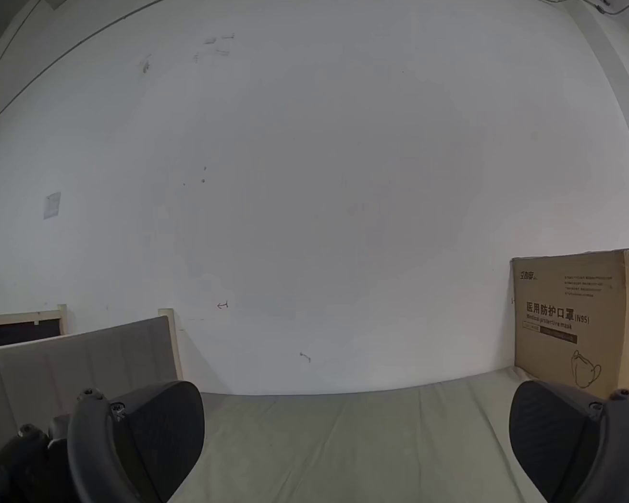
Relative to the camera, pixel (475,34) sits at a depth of 104.7 cm.
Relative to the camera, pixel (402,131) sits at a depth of 106.4 cm.
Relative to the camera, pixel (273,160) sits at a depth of 112.4 cm.
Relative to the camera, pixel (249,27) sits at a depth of 122.2 cm.
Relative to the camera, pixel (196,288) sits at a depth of 112.5 cm.
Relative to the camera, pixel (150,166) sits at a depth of 121.0 cm.
